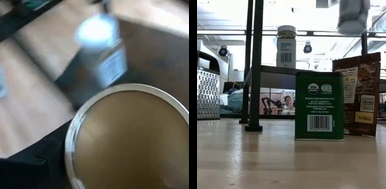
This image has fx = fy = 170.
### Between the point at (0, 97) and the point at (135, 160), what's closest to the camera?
The point at (135, 160) is closer to the camera.

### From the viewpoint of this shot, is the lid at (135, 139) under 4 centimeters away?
no

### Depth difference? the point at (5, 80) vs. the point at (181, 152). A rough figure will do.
Just about 43 centimeters.

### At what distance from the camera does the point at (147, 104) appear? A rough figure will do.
Roughly 8 centimeters from the viewpoint.

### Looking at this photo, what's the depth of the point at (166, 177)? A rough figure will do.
I'd say 7 centimeters.

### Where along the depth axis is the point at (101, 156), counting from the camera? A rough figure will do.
7 centimeters.

